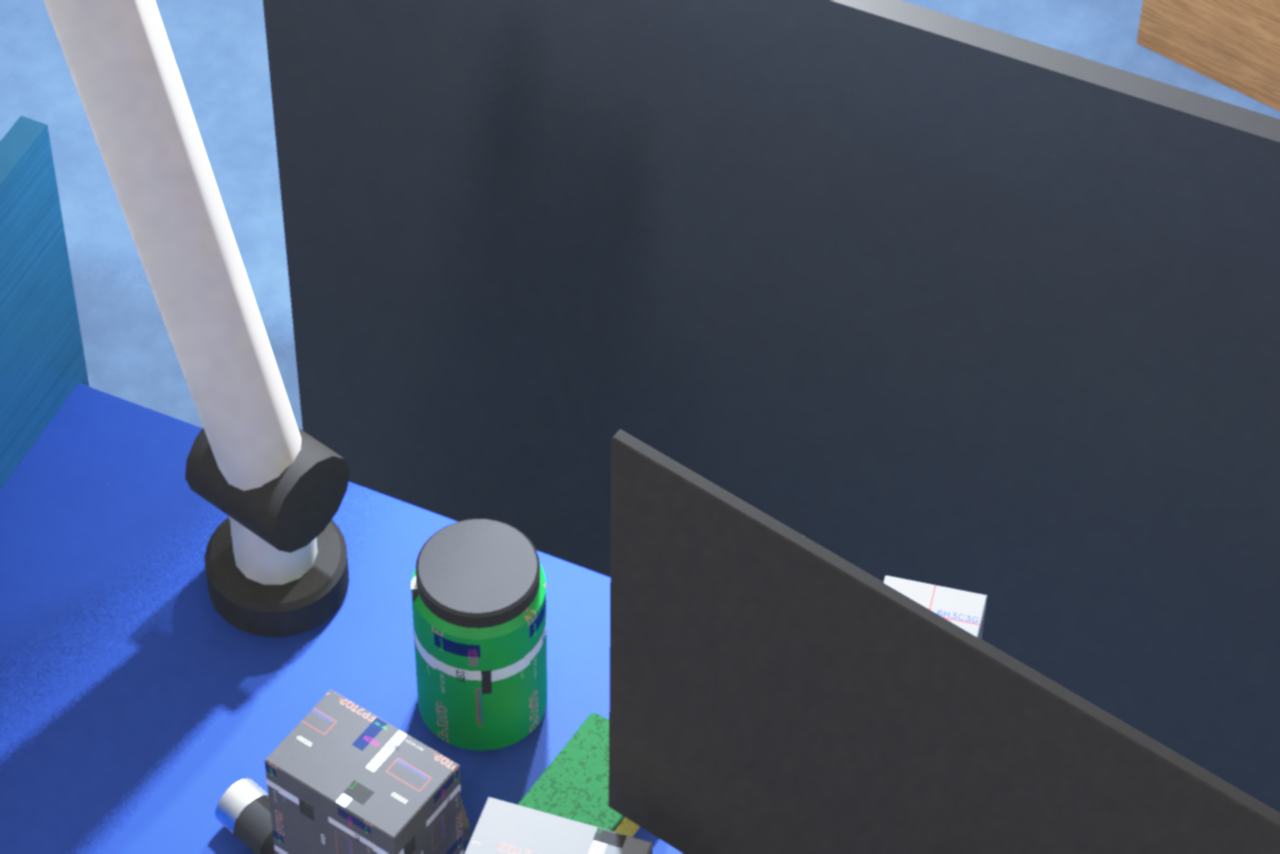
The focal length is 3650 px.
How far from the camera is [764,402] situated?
108.92 inches

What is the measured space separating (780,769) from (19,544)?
660mm

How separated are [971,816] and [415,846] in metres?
0.378

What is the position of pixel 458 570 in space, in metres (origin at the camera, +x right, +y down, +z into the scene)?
(-0.112, 0.089, 2.263)

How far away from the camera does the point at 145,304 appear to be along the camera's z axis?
3519 mm

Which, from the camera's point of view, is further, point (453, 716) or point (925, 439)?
point (925, 439)

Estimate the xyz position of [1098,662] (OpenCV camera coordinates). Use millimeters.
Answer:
(354, 182, 2821)

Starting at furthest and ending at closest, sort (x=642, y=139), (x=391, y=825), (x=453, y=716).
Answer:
(x=642, y=139), (x=453, y=716), (x=391, y=825)

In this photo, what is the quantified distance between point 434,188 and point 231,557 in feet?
1.475

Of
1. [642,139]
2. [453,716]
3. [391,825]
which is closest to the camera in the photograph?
[391,825]

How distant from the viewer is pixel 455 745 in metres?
2.346

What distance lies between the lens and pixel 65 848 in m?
2.300

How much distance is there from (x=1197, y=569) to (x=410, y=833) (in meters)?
0.786

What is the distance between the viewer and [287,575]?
7.836 feet

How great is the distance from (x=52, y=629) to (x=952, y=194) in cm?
67.9

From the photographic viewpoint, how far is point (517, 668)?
229.0 cm

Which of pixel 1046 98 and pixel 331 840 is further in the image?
pixel 1046 98

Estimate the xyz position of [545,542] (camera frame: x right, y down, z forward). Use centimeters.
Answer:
(-7.8, 9.5, 302.1)

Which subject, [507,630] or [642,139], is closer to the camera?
[507,630]

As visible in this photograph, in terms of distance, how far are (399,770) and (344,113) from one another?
28.78 inches

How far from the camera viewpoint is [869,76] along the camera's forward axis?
8.095ft

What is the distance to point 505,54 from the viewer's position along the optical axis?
2.609 metres

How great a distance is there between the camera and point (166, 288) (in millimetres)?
2127
